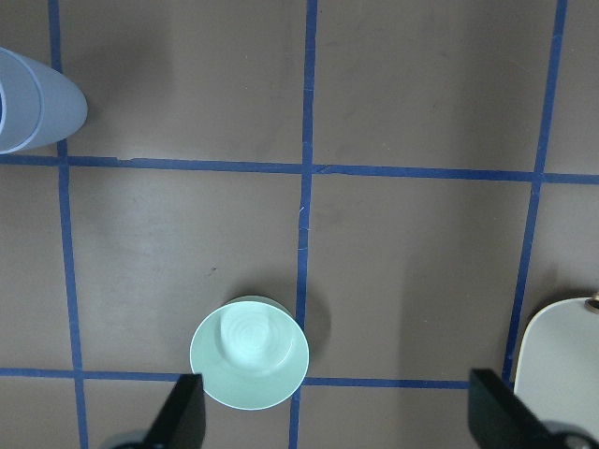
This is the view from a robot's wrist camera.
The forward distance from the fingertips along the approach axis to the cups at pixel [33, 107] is 7.3 in.
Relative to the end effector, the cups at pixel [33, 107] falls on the left.
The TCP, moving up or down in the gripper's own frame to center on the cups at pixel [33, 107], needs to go 5.0 in up.
